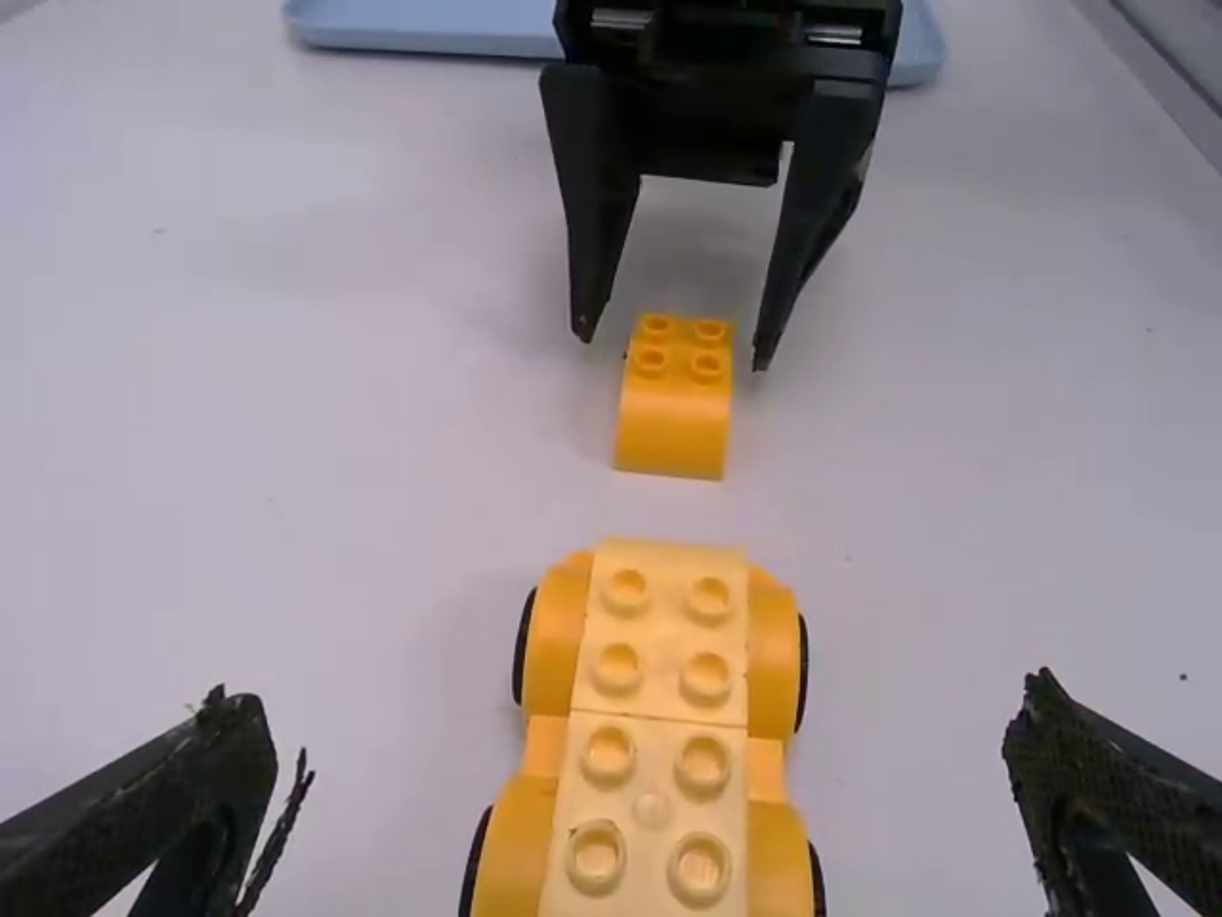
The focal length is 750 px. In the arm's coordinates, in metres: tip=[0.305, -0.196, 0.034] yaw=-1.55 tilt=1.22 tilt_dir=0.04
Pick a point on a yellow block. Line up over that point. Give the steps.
Yellow block: at (676, 390)
Spot straight below the gripper: (638, 824)
Error right in the picture ≈ 0.012 m
Error up in the picture ≈ 0.122 m
Picture right, in the arm's axes = (cos(yaw), sin(yaw)) = (cos(-1.55), sin(-1.55)) = (0.021, -1.000)
Picture up, in the arm's axes = (-sin(yaw), cos(yaw)) = (1.000, 0.021)
Move = error right × picture right + error up × picture up = 0.012 × (0.021, -1.000) + 0.122 × (1.000, 0.021) = (0.122, -0.009) m
New position = tip + move = (0.305, -0.196) + (0.122, -0.009) = (0.427, -0.205) m
Distance to move = √(0.122² + (-0.009)²) = 0.122 m
Already lined up (within 0.02 m)? 0.122 ≥ 0.02, so no
